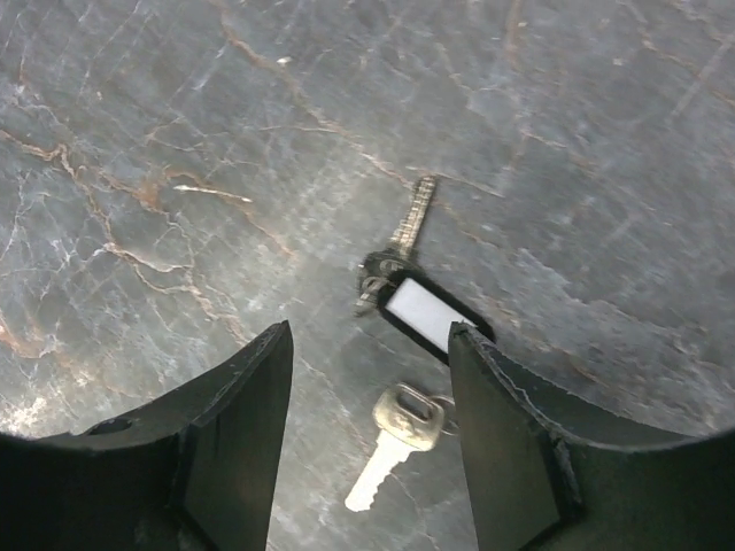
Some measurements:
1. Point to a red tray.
I can't answer that: there isn't a red tray in the photo.
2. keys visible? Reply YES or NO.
YES
